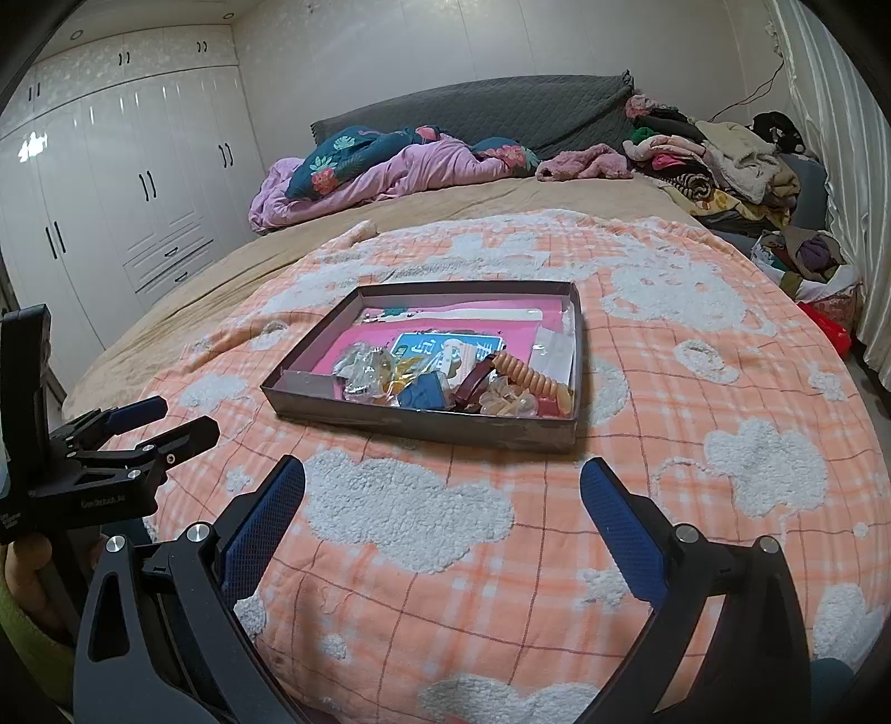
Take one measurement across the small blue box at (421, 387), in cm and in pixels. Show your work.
Physical size ≈ 2.7 cm
Edges: (421, 375), (421, 409)
Apparent size = 409 − 375 = 34 px
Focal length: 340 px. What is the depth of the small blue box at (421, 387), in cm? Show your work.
Depth = focal length × physical size / apparent size = 340 × 2.7 / 34 = 27.0 cm
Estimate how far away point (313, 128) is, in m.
1.948
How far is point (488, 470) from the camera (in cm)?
25.3
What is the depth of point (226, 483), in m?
0.276
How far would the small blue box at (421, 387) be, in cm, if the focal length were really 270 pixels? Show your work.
Depth = focal length × physical size / apparent size = 270 × 2.7 / 34 = 21.4 cm
